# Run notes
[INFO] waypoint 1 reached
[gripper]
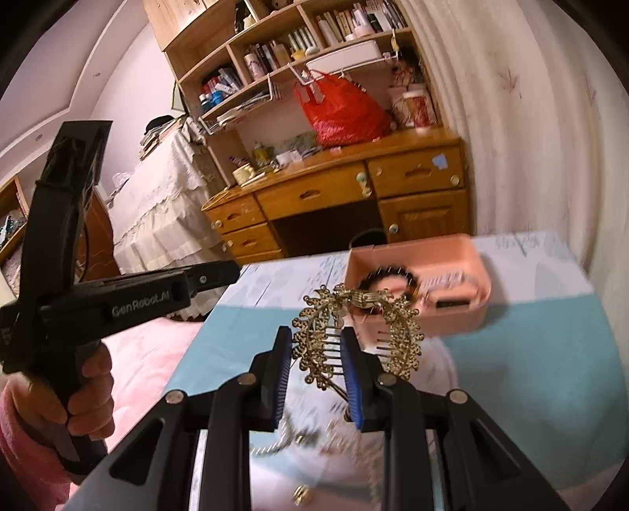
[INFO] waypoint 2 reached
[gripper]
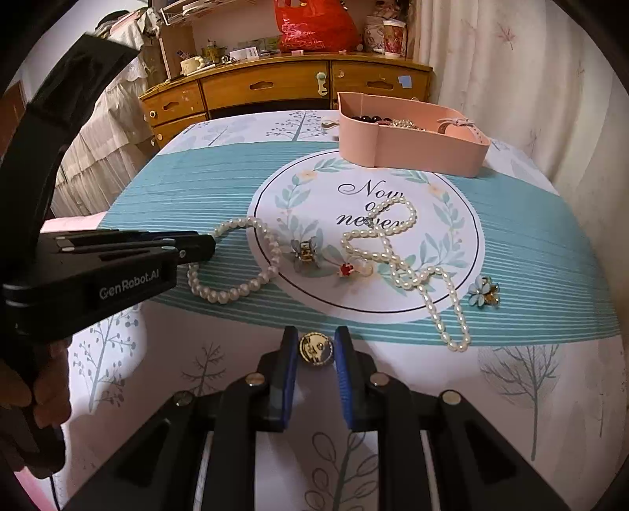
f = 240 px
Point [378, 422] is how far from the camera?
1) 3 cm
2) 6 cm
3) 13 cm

2

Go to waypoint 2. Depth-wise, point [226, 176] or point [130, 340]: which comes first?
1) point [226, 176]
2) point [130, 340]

2

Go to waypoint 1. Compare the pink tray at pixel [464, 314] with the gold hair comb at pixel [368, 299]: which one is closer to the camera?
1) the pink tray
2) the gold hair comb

2

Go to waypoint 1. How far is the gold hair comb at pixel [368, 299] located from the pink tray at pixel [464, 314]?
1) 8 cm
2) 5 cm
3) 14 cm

3

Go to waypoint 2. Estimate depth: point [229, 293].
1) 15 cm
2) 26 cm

1

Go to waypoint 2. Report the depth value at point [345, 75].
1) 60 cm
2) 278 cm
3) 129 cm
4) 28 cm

1

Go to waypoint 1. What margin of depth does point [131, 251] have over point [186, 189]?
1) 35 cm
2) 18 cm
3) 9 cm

1

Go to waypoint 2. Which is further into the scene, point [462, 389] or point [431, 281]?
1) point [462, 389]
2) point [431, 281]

2

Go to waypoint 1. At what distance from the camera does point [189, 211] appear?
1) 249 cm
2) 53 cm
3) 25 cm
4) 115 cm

4

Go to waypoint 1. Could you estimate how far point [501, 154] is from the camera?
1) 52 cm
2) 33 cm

2

